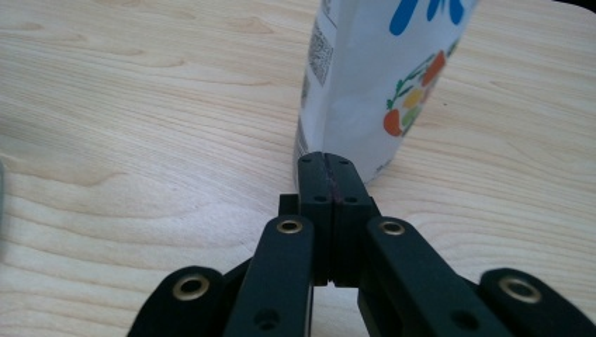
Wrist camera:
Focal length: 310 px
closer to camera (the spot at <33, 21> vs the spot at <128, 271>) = The spot at <128, 271>.
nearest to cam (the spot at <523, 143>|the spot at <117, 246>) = The spot at <117, 246>.
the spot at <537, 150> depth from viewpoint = 19.0cm.
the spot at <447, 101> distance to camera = 21.1cm.
